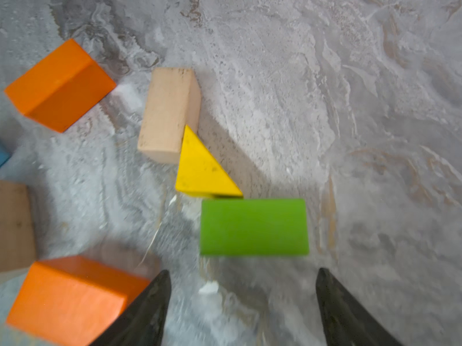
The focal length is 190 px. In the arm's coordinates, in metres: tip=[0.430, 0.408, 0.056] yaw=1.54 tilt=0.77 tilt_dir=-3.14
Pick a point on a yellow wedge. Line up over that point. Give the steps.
Yellow wedge: pixel (200, 168)
Going straight down, the gripper lands at: (248, 269)
Error right in the picture ≈ -0.030 m
Error up in the picture ≈ 0.057 m
Picture right, in the arm's axes = (cos(yaw), sin(yaw)) = (cos(1.54), sin(1.54)) = (0.031, 1.000)
Picture up, in the arm's axes = (-sin(yaw), cos(yaw)) = (-1.000, 0.031)
Move = error right × picture right + error up × picture up = -0.030 × (0.031, 1.000) + 0.057 × (-1.000, 0.031) = (-0.058, -0.028) m
New position = tip + move = (0.430, 0.408) + (-0.058, -0.028) = (0.372, 0.380) m
Length of the move = √((-0.058)² + (-0.028)²) = 0.064 m
Already lined up (within 0.02 m)? 0.064 ≥ 0.02, so no
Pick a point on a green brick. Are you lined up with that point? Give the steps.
Green brick: pixel (253, 226)
Going straight down, the gripper lands at: (248, 269)
Error right in the picture ≈ 0.003 m
Error up in the picture ≈ 0.025 m
Picture right, in the arm's axes = (cos(yaw), sin(yaw)) = (cos(1.54), sin(1.54)) = (0.031, 1.000)
Picture up, in the arm's axes = (-sin(yaw), cos(yaw)) = (-1.000, 0.031)
Move = error right × picture right + error up × picture up = 0.003 × (0.031, 1.000) + 0.025 × (-1.000, 0.031) = (-0.025, 0.004) m
New position = tip + move = (0.430, 0.408) + (-0.025, 0.004) = (0.405, 0.412) m
Length of the move = √((-0.025)² + 0.004²) = 0.025 m
Lined up (within 0.02 m)? 0.025 ≥ 0.02, so no
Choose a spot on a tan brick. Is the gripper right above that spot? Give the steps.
Tan brick: pixel (168, 113)
Going straight down, the gripper lands at: (248, 269)
Error right in the picture ≈ -0.053 m
Error up in the picture ≈ 0.092 m
Picture right, in the arm's axes = (cos(yaw), sin(yaw)) = (cos(1.54), sin(1.54)) = (0.031, 1.000)
Picture up, in the arm's axes = (-sin(yaw), cos(yaw)) = (-1.000, 0.031)
Move = error right × picture right + error up × picture up = -0.053 × (0.031, 1.000) + 0.092 × (-1.000, 0.031) = (-0.094, -0.050) m
New position = tip + move = (0.430, 0.408) + (-0.094, -0.050) = (0.336, 0.358) m
Length of the move = √((-0.094)² + (-0.050)²) = 0.106 m
Lined up (within 0.02 m)? 0.106 ≥ 0.02, so no
